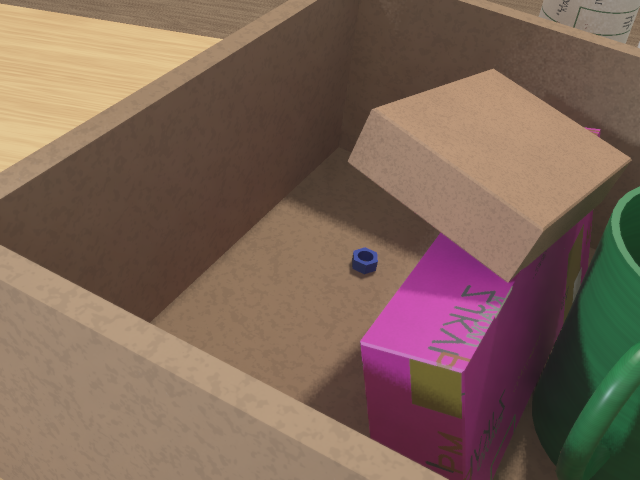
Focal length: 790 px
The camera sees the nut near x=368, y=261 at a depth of 421 mm.
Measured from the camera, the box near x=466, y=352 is 262 mm away.
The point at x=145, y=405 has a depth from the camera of 226 mm.
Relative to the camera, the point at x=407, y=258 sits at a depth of 437 mm.
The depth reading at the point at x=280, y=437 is 200 mm.
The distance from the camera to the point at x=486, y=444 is 302 mm.
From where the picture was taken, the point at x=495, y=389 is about 298 mm away.
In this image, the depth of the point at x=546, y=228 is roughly 279 mm.
